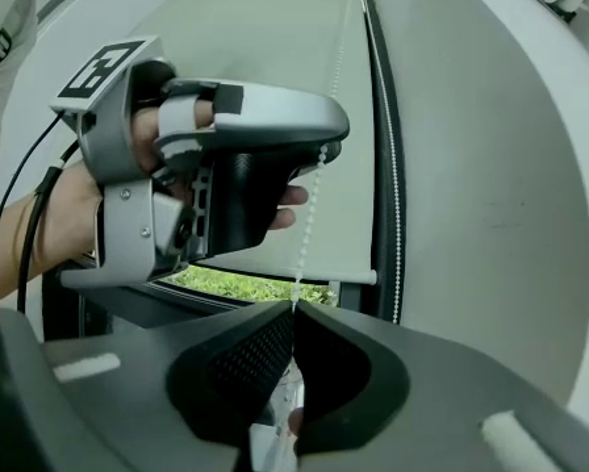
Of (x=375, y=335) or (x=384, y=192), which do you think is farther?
(x=384, y=192)

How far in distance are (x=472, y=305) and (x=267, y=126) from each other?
20.4 centimetres

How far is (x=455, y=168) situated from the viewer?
16.6 cm

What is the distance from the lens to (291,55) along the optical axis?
0.319m

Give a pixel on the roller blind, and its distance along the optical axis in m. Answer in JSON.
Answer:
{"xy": [259, 75], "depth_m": 0.312}

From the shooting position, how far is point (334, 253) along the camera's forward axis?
0.962 ft

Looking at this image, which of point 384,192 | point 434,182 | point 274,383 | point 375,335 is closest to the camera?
point 375,335

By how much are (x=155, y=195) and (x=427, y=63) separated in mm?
376

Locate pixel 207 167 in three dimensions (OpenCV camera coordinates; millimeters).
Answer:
(-60, -46, 124)

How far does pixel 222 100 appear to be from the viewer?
0.085m

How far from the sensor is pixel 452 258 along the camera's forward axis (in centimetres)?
16.7

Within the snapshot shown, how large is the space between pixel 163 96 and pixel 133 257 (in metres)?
0.094

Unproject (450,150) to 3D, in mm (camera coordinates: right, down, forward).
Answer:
(175, -91, 174)

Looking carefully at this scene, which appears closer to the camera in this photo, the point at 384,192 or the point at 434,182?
the point at 434,182

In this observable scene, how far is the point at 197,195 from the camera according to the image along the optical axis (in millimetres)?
127

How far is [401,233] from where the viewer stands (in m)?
0.260

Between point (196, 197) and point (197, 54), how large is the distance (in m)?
0.464

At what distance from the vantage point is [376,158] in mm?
310
